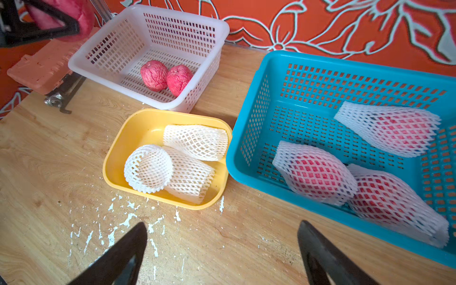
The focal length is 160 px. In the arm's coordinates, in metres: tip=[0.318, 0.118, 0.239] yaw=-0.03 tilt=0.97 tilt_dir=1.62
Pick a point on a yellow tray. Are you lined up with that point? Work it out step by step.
Yellow tray: at (138, 133)
Where the gripper would land if lowered straight down: (237, 231)
Gap right in the picture ≈ -0.224 m
Gap up in the picture ≈ 0.186 m
Picture right, in the arm's axes = (cos(yaw), sin(yaw)) = (cos(-0.03), sin(-0.03)) = (1.000, -0.030)
Picture up, in the arm's axes = (-sin(yaw), cos(yaw)) = (0.030, 1.000)
Move = gap right * picture right + gap up * picture up = -0.224 * (1.000, -0.030) + 0.186 * (0.030, 1.000) = (-0.218, 0.193) m
Target = tip + move = (0.318, 0.118) + (-0.218, 0.193) = (0.100, 0.311) m
Length of the move = sqrt((-0.218)^2 + 0.193^2) = 0.291 m
Lined up (within 0.02 m)? 0.291 >= 0.02, so no
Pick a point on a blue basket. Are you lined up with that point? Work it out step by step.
Blue basket: at (319, 60)
Where the gripper would land if lowered straight down: (237, 231)
Gap right in the picture ≈ 0.166 m
Gap up in the picture ≈ 0.266 m
Picture right, in the arm's axes = (cos(yaw), sin(yaw)) = (cos(-0.03), sin(-0.03)) = (1.000, -0.030)
Picture up, in the arm's axes = (-sin(yaw), cos(yaw)) = (0.030, 1.000)
Move = gap right * picture right + gap up * picture up = 0.166 * (1.000, -0.030) + 0.266 * (0.030, 1.000) = (0.174, 0.261) m
Target = tip + move = (0.318, 0.118) + (0.174, 0.261) = (0.492, 0.379) m
Length of the move = sqrt(0.174^2 + 0.261^2) = 0.314 m
Lined up (within 0.02 m)? 0.314 >= 0.02, so no
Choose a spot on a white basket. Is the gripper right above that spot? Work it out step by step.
White basket: at (223, 32)
Where the gripper would land if lowered straight down: (237, 231)
Gap right in the picture ≈ -0.016 m
Gap up in the picture ≈ 0.383 m
Picture right, in the arm's axes = (cos(yaw), sin(yaw)) = (cos(-0.03), sin(-0.03)) = (1.000, -0.030)
Picture up, in the arm's axes = (-sin(yaw), cos(yaw)) = (0.030, 1.000)
Move = gap right * picture right + gap up * picture up = -0.016 * (1.000, -0.030) + 0.383 * (0.030, 1.000) = (-0.005, 0.383) m
Target = tip + move = (0.318, 0.118) + (-0.005, 0.383) = (0.313, 0.501) m
Length of the move = sqrt((-0.005)^2 + 0.383^2) = 0.383 m
Lined up (within 0.02 m)? 0.383 >= 0.02, so no
